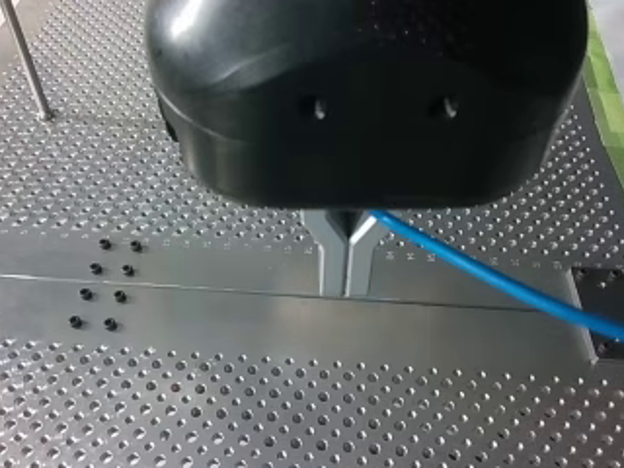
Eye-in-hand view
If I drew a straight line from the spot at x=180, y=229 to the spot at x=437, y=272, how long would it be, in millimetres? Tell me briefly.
The distance of the spot at x=180, y=229 from the spot at x=437, y=272 is about 256 mm.
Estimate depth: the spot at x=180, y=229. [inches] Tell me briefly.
Relative to the camera, the spot at x=180, y=229 sits at a depth of 23.2 in.
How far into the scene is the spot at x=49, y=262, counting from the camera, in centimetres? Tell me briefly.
From the viewpoint of this photo, the spot at x=49, y=262 is 55.6 cm away.
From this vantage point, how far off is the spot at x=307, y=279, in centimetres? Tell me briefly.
In this image, the depth of the spot at x=307, y=279 is roughly 55.3 cm.
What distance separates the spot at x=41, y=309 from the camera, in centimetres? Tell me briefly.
From where the picture was taken, the spot at x=41, y=309 is about 52.1 cm away.
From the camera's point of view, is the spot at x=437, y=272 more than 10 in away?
yes
